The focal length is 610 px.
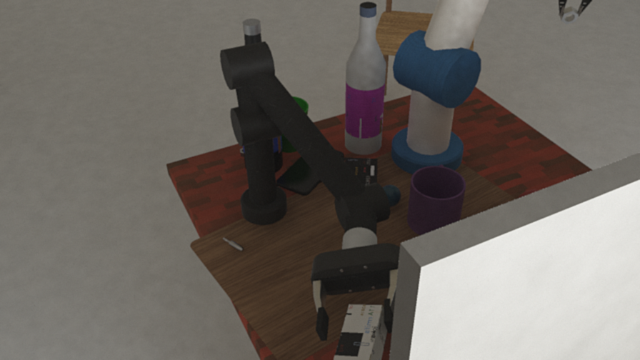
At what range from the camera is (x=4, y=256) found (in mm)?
2321

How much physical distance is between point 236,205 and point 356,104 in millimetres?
298

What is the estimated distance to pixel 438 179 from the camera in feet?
3.534

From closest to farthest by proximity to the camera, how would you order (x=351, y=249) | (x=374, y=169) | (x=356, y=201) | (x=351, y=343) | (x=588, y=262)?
(x=588, y=262), (x=351, y=343), (x=351, y=249), (x=356, y=201), (x=374, y=169)

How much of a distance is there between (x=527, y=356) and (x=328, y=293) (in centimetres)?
46.4

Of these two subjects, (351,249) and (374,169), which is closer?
(351,249)

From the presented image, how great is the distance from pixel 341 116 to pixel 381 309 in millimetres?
654

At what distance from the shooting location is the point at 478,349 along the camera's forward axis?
0.399m

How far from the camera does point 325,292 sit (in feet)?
2.842

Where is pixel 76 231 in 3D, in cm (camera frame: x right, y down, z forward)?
(-96.9, 20.6, 242.5)

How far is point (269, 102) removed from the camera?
3.054ft

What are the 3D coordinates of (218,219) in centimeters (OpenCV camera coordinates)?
(-18.1, 7.1, 109.4)

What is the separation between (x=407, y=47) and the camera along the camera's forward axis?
42.94 inches

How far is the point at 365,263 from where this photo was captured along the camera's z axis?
83.7 centimetres

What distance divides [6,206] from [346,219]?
2.097 metres

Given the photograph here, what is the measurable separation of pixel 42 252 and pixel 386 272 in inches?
74.78

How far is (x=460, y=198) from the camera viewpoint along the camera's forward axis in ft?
3.310

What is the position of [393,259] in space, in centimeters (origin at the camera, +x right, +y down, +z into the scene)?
(10.1, 10.9, 83.2)

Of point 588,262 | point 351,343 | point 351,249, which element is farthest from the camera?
point 351,249

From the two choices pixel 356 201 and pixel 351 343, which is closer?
pixel 351 343

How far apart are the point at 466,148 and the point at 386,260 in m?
0.502

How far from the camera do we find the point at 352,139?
1.229 meters

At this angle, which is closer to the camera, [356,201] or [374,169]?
[356,201]
